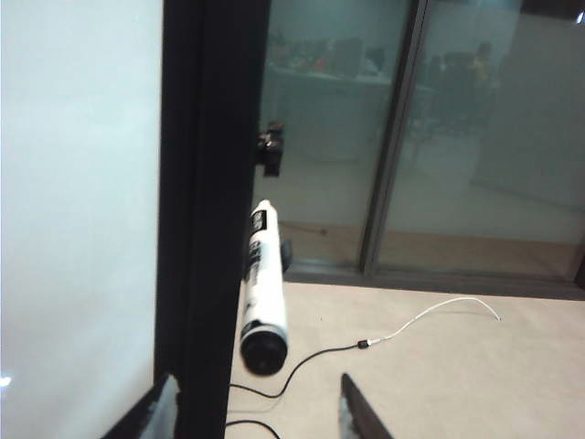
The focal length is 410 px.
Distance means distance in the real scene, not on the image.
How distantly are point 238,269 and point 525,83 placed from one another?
1.657 m

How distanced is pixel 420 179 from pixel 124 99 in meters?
1.567

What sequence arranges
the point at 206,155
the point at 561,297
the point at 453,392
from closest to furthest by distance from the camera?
the point at 206,155
the point at 453,392
the point at 561,297

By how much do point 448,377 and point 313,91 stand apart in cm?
108.4

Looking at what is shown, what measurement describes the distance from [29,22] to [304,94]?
1375mm

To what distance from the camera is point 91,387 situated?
0.207m

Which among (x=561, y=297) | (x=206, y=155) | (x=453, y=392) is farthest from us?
(x=561, y=297)

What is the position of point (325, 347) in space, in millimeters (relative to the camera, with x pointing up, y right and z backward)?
(-461, 100, -1480)

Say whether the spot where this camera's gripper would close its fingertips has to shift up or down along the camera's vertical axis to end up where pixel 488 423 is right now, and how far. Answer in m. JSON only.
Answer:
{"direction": "down", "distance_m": 0.575}

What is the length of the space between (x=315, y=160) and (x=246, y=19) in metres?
1.442

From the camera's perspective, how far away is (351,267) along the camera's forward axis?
5.810ft

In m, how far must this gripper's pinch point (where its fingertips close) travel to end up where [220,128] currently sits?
0.091

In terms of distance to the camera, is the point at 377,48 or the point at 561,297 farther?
the point at 561,297

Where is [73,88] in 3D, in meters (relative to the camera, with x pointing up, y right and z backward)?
(0.049, -0.084, -0.157)

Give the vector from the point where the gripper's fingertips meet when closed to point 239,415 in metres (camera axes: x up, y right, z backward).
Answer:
(-0.512, -0.155, -1.067)

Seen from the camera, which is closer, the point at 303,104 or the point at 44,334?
the point at 44,334

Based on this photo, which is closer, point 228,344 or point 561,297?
point 228,344

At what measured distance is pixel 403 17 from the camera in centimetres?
139.0

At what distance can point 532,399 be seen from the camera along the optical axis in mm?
1362

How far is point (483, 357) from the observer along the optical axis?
5.052 feet

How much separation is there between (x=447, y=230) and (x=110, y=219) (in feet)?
5.590

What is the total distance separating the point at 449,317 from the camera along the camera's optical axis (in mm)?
1759

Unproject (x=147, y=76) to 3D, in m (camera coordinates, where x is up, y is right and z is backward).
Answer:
(0.054, -0.057, -0.158)

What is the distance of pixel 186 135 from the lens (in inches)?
6.16

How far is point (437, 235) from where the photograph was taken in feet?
5.695

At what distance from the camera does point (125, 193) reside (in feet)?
0.569

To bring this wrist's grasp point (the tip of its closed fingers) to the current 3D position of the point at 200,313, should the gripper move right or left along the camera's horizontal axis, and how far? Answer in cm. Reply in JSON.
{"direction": "left", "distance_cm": 3.3}
